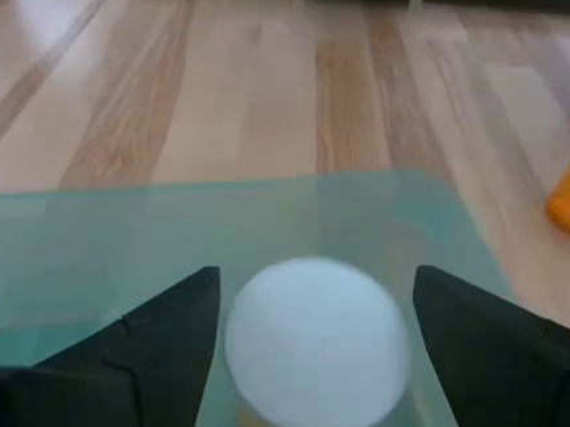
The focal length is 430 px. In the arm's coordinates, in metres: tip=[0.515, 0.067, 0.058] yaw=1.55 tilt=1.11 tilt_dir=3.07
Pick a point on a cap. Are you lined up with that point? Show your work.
Cap: pixel (313, 328)
Spot straight below the gripper: (320, 281)
Gap right in the image: about -0.004 m
Gap up in the image: about -0.016 m
Image right, in the arm's axes = (cos(yaw), sin(yaw)) = (cos(1.55), sin(1.55)) = (0.021, 1.000)
Image up, in the arm's axes = (-sin(yaw), cos(yaw)) = (-1.000, 0.021)
Move = gap right * image right + gap up * image up = -0.004 * (0.021, 1.000) + (-0.016) * (-1.000, 0.021) = (0.016, -0.004) m
New position = tip + move = (0.515, 0.067) + (0.016, -0.004) = (0.531, 0.063) m
Length of the move = sqrt(0.016^2 + (-0.004)^2) = 0.016 m
Lined up (within 0.02 m)? 0.016 < 0.02, so yes
